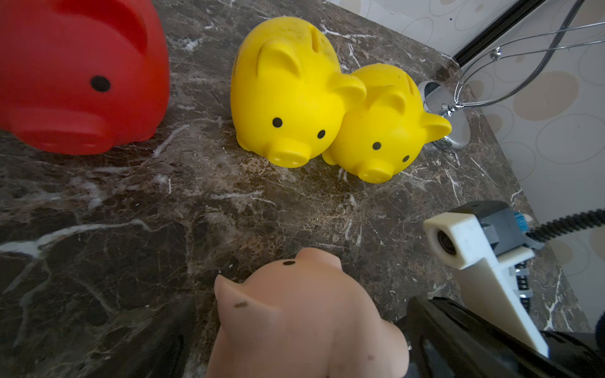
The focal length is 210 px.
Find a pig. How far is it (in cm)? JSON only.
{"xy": [293, 93], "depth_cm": 14.6}
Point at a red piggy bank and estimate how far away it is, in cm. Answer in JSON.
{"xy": [85, 70], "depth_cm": 10.0}
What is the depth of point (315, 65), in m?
0.150
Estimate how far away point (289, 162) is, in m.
0.179
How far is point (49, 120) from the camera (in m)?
0.103
